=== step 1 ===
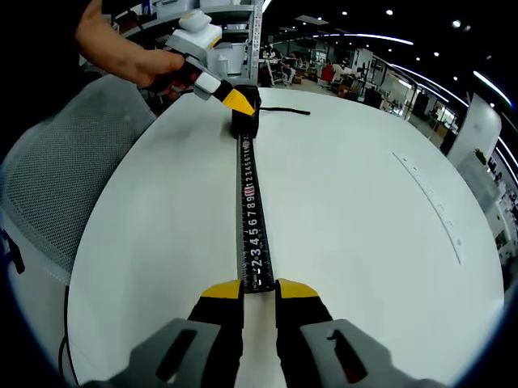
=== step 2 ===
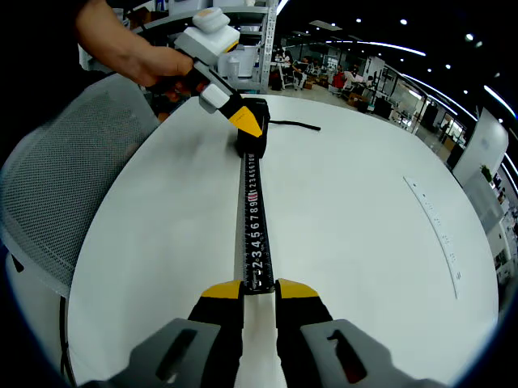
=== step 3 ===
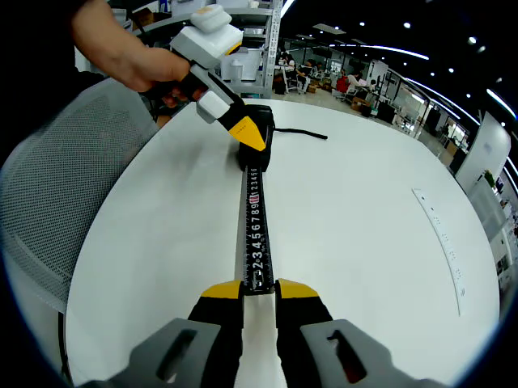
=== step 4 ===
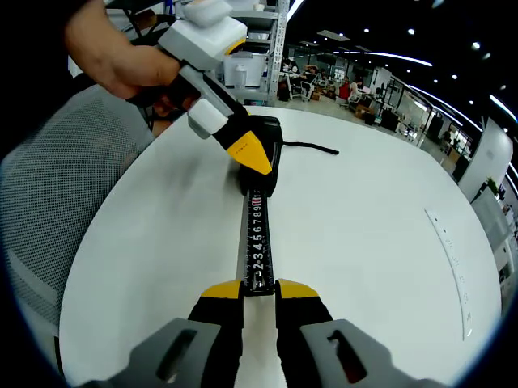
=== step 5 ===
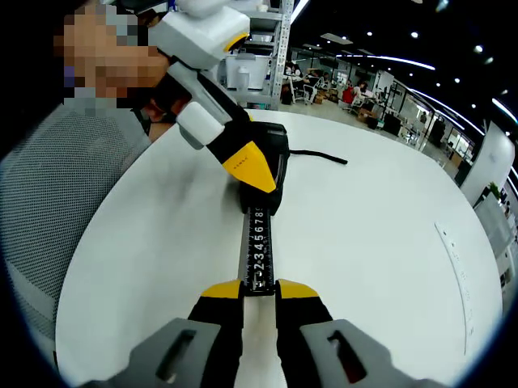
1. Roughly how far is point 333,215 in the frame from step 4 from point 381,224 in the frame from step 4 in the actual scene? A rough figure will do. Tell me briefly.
About 8 cm apart.
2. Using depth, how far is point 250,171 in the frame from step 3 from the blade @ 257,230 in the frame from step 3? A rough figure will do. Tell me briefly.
Somewhere around 9 cm.
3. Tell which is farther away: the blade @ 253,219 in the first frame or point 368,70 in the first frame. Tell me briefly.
I think point 368,70 in the first frame.
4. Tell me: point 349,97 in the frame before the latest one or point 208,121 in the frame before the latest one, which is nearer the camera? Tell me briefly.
Going with point 208,121 in the frame before the latest one.
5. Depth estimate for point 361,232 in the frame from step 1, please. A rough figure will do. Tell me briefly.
Maybe 17 cm.
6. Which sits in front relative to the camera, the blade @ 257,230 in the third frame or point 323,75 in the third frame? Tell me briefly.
the blade @ 257,230 in the third frame
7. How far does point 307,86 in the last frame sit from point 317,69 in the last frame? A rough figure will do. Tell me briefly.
~82 cm
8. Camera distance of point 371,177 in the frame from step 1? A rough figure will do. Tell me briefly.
23 cm, roughly.
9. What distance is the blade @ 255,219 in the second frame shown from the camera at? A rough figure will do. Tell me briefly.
17 cm.
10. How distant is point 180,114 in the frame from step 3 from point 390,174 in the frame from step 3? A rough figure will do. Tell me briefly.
About 56 cm.
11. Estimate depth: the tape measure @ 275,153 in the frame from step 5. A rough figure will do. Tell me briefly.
Depth: 15 cm.
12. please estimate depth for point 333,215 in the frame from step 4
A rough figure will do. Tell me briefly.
It's roughly 20 cm from the lens.
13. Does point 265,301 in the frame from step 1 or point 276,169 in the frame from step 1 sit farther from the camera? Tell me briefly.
It would be point 276,169 in the frame from step 1.
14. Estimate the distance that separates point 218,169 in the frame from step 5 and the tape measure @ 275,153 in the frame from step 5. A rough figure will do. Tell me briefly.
Just about 11 cm.
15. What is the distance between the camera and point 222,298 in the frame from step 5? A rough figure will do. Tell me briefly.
8 cm from the camera.
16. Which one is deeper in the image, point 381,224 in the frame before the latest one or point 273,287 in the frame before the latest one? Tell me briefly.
Point 381,224 in the frame before the latest one.
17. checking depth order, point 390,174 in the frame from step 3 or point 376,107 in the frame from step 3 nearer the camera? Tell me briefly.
point 390,174 in the frame from step 3
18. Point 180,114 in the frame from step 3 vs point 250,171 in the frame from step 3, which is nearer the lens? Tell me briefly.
Should be point 250,171 in the frame from step 3.
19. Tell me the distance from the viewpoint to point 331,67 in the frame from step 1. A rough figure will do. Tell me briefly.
342 cm.
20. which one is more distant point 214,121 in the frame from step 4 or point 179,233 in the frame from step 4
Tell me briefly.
My answer is point 179,233 in the frame from step 4.
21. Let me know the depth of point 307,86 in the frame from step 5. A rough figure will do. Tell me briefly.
The camera is 332 cm from point 307,86 in the frame from step 5.
